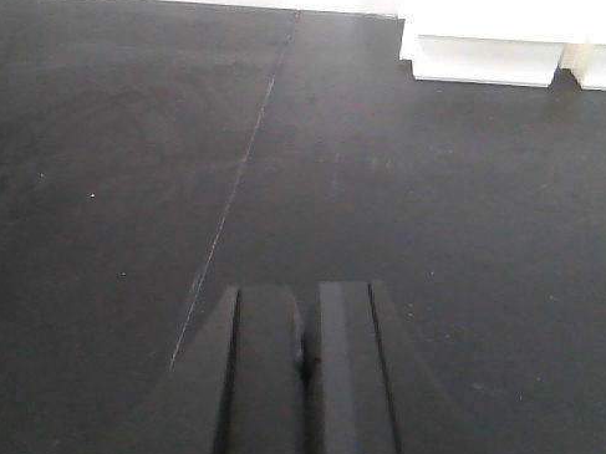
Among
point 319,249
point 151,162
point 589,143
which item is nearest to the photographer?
point 319,249

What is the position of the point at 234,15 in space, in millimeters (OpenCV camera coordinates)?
(-83, -259, 734)

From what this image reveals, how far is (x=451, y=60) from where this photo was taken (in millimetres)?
574

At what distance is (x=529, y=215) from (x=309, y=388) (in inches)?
14.16

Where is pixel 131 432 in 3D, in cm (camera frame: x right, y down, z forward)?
(-2.0, 2.4, 7.5)

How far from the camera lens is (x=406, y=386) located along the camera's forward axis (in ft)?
0.278

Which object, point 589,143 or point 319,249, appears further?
point 589,143

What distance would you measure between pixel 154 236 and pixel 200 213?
0.036 metres

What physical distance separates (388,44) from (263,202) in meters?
0.335

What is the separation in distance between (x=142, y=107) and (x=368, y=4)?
1.205 ft

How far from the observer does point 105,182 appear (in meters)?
0.430

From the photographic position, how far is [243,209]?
408 mm

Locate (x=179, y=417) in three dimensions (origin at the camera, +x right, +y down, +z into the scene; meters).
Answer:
(-0.015, 0.023, 0.078)

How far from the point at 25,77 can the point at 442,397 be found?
580 mm

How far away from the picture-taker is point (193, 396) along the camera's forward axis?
3.24 inches

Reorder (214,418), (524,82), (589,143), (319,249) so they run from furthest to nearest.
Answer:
1. (524,82)
2. (589,143)
3. (319,249)
4. (214,418)

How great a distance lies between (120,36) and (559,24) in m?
0.446

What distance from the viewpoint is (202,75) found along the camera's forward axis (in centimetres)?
58.4

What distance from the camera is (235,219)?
1.309ft

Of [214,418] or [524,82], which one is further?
[524,82]

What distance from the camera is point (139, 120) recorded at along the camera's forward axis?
50.5cm

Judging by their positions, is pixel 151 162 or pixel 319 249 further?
pixel 151 162

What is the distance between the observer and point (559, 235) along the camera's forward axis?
1.306 feet
